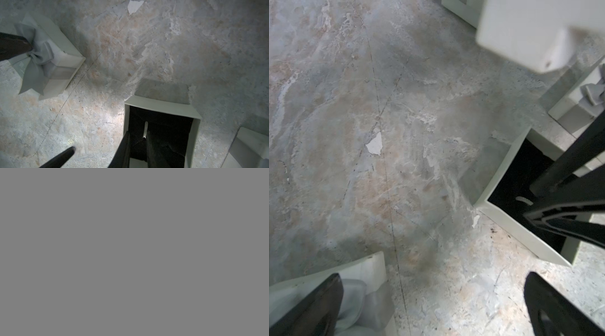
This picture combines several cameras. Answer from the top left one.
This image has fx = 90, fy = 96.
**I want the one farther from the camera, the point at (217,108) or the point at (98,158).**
The point at (98,158).

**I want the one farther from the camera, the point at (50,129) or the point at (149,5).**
The point at (50,129).

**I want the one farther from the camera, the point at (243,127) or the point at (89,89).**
The point at (89,89).

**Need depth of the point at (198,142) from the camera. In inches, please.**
4.6 inches.

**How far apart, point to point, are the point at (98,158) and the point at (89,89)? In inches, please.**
4.2 inches.

